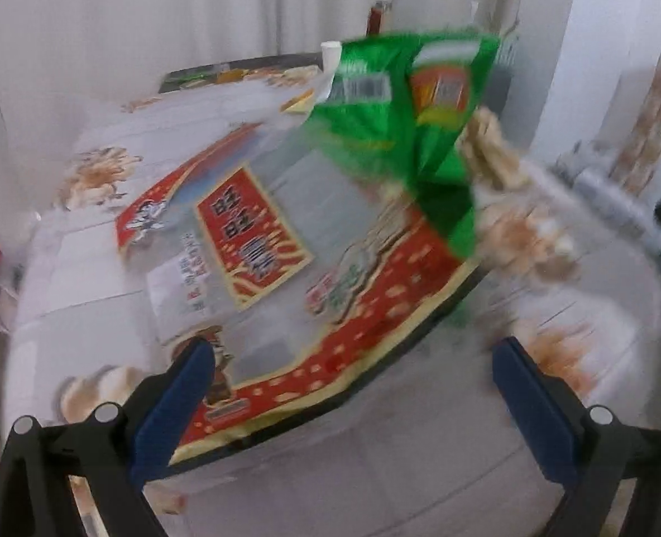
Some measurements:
Q1. Depth check: is the red bag at <287, 274> in front of the spot at pixel <220, 36> from the camera's point of view? Answer in JSON.
A1. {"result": true}

Q2. What's the range from the camera to the table at <406, 475>? (in m) Answer in JSON.
A2. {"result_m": 0.154}

Q3. Estimate the camera's range to the spot at pixel <459, 515>. (in m) Answer in JSON.
A3. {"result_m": 0.136}

Q4. Can you tell how far the spot at pixel <167, 386> is from the camera? (in m) Answer in JSON.
A4. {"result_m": 0.083}

Q5. Of the two, the spot at pixel <388, 214> and the spot at pixel <499, 365>, which one is farther back? Answer in JSON.
A5. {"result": "spot at pixel <388, 214>"}

Q6. dist the table at <406, 475> to the spot at pixel <254, 240>? (in m) Answer in JSON.
A6. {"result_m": 0.168}

